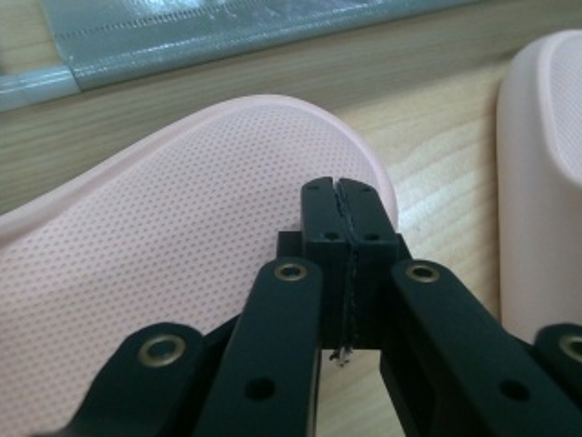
What's the camera depth reading for the surface at x=559, y=376? Use centimeters. 5cm
Guess how far the surface at x=422, y=155 is from the lens. Use centimeters. 17cm
I'd like the distance from the camera to the surface at x=466, y=281. Use centimeters. 15cm
How far away does the surface at x=550, y=250 sit from the point where this was shot? Use centimeters. 13cm
Is the surface at x=330, y=203 at a shallower depth than the surface at x=326, y=39? yep
Looking at this photo, what's the depth of the surface at x=431, y=152? Use centimeters. 17cm
Straight-line distance, the surface at x=326, y=39 to the surface at x=422, y=155? Use centimeters. 8cm
